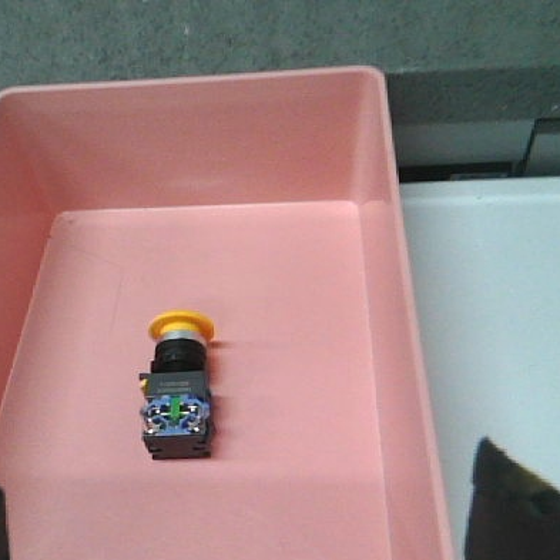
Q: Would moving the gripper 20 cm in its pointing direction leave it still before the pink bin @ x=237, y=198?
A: yes
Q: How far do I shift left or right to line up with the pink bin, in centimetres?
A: right: 0.8
